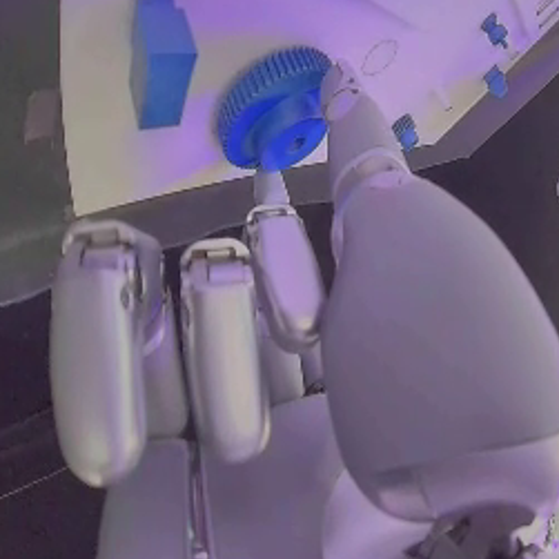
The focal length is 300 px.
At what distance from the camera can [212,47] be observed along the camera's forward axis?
9.1 cm

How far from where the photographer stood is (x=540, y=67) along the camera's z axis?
0.290 meters

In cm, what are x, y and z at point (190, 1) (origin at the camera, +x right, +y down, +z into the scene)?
(-3.0, -6.2, 7.2)

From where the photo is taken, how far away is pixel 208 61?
0.311 ft

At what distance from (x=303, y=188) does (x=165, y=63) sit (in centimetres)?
20.4

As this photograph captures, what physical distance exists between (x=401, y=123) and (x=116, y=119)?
20.6cm

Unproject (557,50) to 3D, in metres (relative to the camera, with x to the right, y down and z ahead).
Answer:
(0.410, -0.269, 0.258)

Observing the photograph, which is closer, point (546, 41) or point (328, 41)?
point (328, 41)

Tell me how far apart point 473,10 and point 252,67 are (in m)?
0.141

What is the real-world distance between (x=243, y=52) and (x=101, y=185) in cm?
8.0

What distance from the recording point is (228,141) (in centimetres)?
11.8

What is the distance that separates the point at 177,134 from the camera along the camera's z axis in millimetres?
122

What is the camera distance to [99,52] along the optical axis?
7.2cm

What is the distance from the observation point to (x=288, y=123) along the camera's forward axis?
0.112 metres

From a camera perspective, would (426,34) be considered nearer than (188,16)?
No

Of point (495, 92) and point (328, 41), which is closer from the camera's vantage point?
point (328, 41)

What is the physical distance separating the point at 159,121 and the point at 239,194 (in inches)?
5.27

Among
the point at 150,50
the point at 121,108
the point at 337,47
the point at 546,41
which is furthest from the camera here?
the point at 546,41

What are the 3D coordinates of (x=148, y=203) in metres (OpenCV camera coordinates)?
(-0.073, -0.030, 0.158)

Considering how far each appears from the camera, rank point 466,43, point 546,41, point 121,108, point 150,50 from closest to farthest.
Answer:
point 150,50, point 121,108, point 466,43, point 546,41

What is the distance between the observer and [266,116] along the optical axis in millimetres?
114

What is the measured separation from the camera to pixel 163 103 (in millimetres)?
69

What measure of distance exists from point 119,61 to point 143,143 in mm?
39
